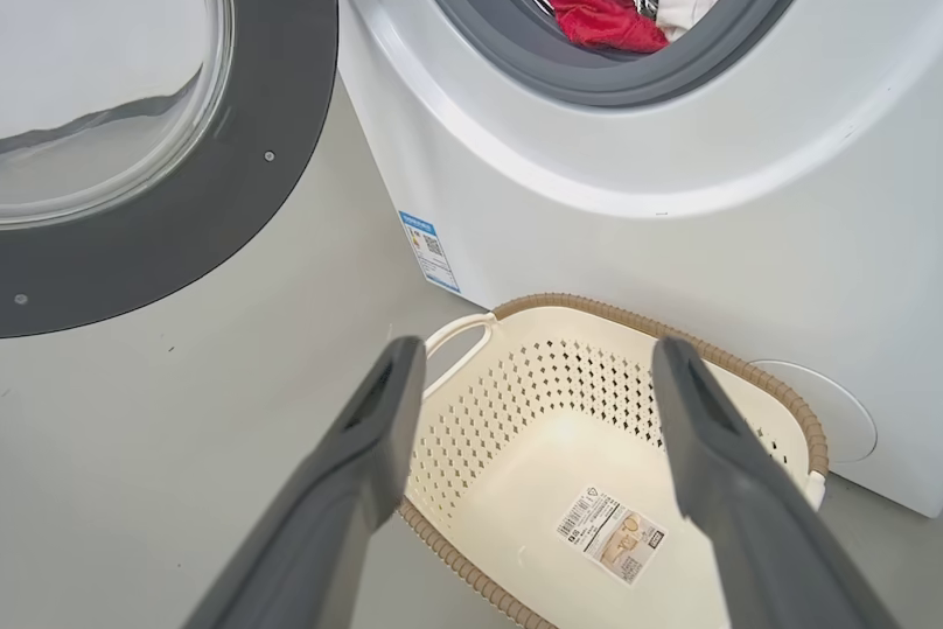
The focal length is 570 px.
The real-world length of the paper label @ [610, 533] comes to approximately 7.5 cm.
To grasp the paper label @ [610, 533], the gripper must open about 5.0 cm.
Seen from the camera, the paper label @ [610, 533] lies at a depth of 47.0 cm.
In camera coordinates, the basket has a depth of 50.6 cm.
